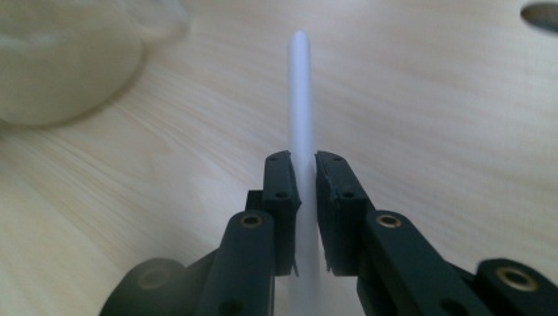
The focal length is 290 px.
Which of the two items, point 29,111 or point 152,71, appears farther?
point 152,71

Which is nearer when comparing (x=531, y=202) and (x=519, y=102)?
(x=531, y=202)

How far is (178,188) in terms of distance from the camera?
0.571 feet

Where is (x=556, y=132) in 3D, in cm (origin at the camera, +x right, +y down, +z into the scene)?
(16.5, -1.5, 16.9)

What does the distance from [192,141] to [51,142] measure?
0.351 ft

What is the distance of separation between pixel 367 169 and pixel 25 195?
218 mm

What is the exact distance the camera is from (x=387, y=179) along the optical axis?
0.537ft

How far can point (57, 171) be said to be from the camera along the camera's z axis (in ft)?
0.63

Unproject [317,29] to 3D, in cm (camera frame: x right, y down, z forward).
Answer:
(3.4, -11.1, 24.7)

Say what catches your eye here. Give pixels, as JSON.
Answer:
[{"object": "white stick", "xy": [300, 99]}]

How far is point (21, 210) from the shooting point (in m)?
0.18

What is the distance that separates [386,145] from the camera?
0.18 meters

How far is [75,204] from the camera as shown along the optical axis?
176 mm

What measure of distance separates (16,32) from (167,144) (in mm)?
99

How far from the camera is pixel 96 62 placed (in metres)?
0.20

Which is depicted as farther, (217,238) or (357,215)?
(217,238)

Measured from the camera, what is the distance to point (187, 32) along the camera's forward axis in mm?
264

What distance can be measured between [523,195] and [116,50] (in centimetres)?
27.5
